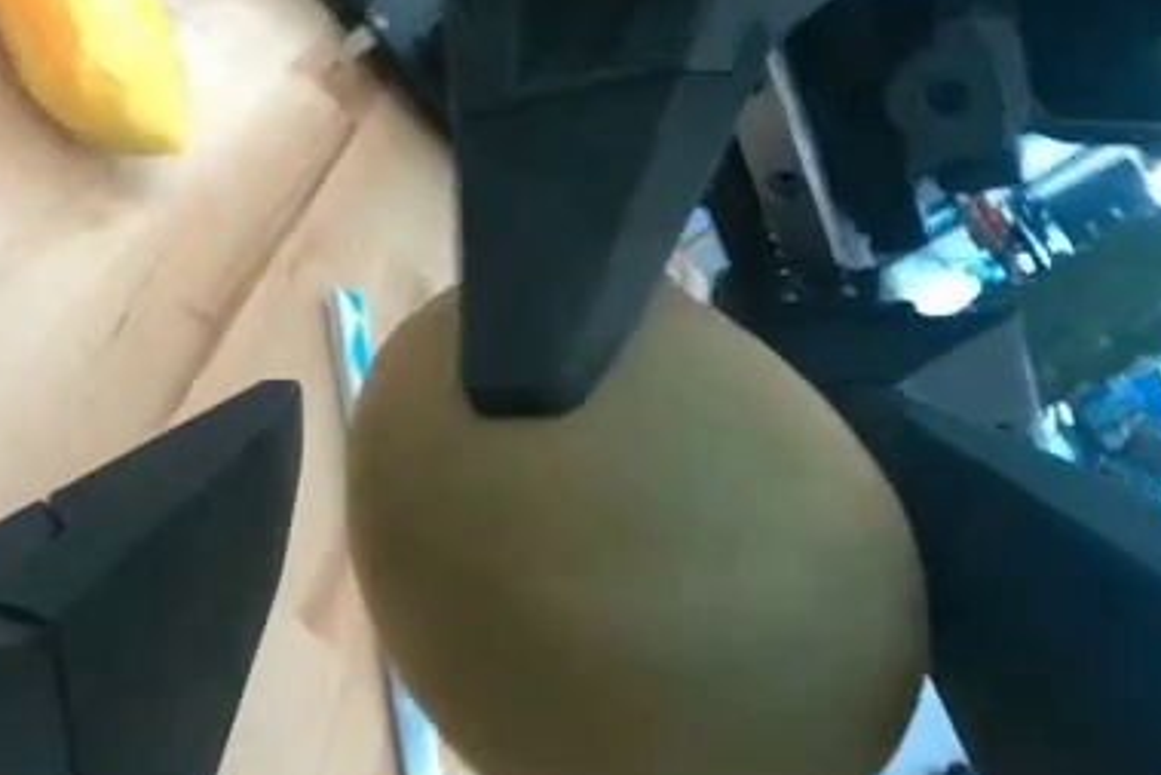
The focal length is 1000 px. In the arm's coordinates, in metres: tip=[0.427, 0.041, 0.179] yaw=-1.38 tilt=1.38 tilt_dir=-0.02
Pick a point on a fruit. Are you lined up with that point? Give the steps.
Fruit: at (638, 565)
Where the gripper would land if lowered straight down: (599, 419)
Error right in the picture ≈ -0.008 m (measured parallel to the ground, though from here the point appears right of the landing spot)
Error up in the picture ≈ -0.027 m
Picture right, in the arm's axes = (cos(yaw), sin(yaw)) = (cos(-1.38), sin(-1.38)) = (0.190, -0.982)
Picture up, in the arm's axes = (-sin(yaw), cos(yaw)) = (0.982, 0.190)
Move = error right · picture right + error up · picture up = -0.008 · (0.190, -0.982) + (-0.027) · (0.982, 0.190) = (-0.028, 0.003) m
Goal = tip + move = (0.427, 0.041) + (-0.028, 0.003) = (0.399, 0.044) m
Length of the move = √((-0.028)² + 0.003²) = 0.028 m
Lined up (within 0.02 m)? 0.028 ≥ 0.02, so no
